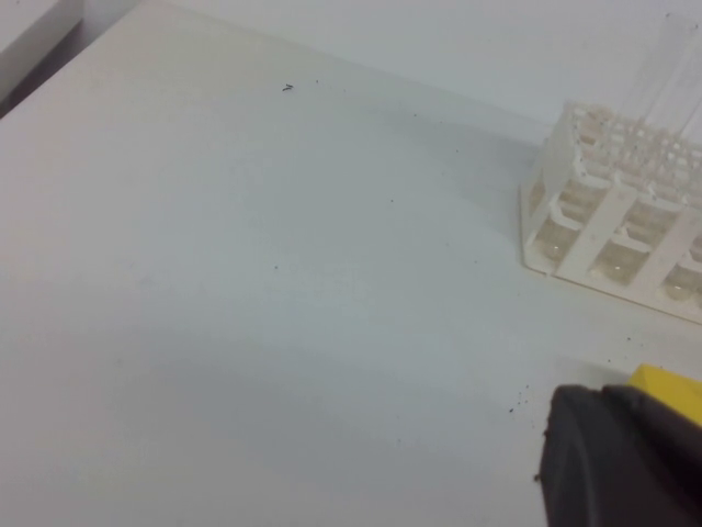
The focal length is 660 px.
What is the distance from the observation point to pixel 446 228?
0.500 metres

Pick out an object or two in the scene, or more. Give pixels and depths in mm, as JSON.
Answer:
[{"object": "rack", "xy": [614, 220], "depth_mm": 438}]

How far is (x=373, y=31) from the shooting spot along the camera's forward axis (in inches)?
27.02

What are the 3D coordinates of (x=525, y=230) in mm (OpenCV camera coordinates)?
(138, -32, 505)

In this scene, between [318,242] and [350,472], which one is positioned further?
[318,242]

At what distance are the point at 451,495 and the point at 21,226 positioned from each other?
0.288 m

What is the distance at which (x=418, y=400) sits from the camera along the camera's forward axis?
36.2 centimetres

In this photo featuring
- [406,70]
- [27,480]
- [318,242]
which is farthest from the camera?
[406,70]

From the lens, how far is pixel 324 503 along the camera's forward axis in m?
0.301

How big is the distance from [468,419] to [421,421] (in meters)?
0.027

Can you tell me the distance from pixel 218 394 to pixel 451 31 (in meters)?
0.478

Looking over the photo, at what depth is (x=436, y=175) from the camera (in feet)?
1.837

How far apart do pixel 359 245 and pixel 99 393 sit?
0.668 feet

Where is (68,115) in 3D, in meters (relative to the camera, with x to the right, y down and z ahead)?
(-0.209, -0.119, 0.509)

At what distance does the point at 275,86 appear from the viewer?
629mm

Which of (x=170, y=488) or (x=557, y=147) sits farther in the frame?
(x=557, y=147)

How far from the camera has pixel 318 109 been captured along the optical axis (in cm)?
61.0

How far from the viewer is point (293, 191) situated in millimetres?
493
